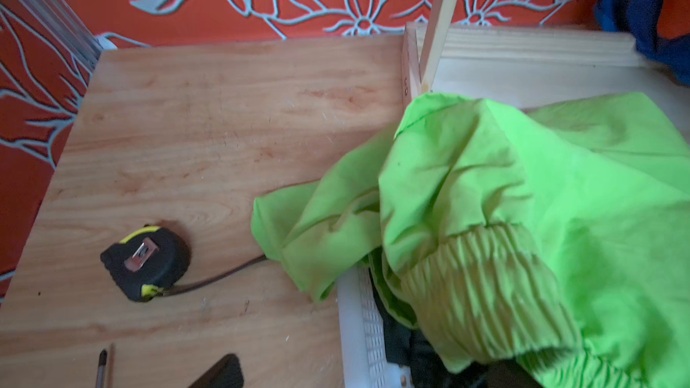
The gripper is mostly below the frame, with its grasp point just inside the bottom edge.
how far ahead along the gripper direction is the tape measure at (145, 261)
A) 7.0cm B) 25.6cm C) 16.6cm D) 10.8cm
C
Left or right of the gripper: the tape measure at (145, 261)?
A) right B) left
B
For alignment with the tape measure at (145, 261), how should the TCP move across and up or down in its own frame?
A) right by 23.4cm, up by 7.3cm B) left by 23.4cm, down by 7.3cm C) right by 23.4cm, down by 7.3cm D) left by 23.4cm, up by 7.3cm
B
